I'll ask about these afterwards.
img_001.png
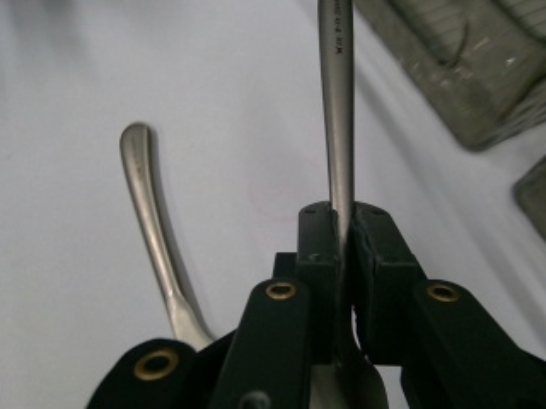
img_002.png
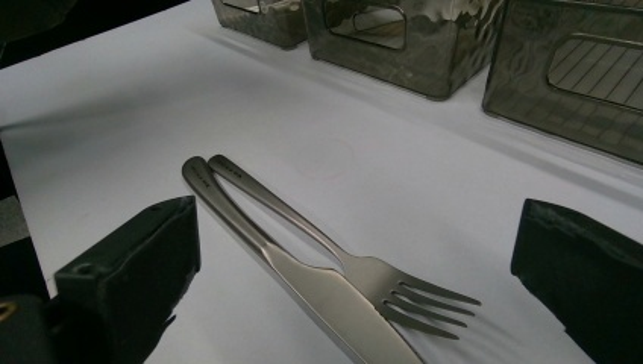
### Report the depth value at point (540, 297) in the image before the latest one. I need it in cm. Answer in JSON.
{"answer_cm": 16.0}

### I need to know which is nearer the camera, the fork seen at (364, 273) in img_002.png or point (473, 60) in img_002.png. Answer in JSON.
{"answer": "fork seen at (364, 273) in img_002.png"}

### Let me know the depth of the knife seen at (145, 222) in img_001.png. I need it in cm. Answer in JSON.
{"answer_cm": 19.7}

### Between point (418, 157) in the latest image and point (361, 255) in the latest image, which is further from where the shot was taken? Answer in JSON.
{"answer": "point (418, 157) in the latest image"}

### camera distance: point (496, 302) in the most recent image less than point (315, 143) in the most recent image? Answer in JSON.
{"answer": true}

